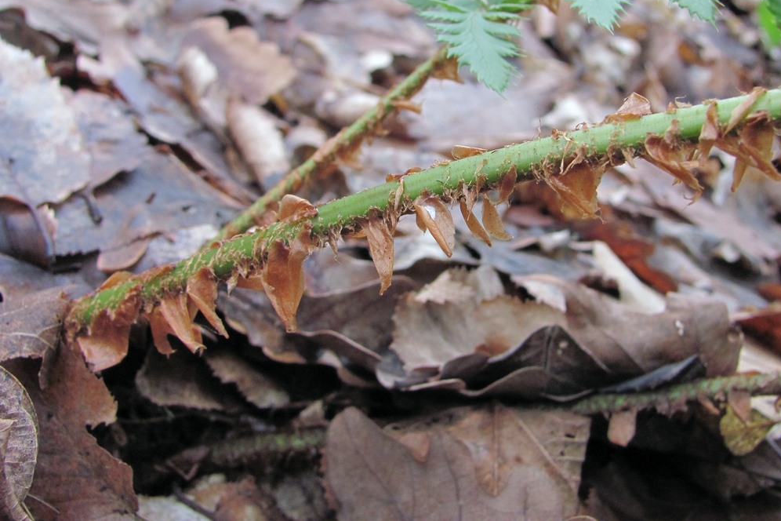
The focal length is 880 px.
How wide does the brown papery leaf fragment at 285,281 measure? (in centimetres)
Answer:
0.6 centimetres
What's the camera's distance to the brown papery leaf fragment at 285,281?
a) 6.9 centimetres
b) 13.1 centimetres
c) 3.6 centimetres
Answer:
b
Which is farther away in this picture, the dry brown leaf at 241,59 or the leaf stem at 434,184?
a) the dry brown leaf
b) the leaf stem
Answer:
a
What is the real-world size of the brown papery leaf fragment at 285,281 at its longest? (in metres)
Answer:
0.013 metres
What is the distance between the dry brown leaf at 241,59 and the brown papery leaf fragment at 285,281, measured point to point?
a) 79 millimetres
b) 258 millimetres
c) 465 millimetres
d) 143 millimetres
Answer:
d
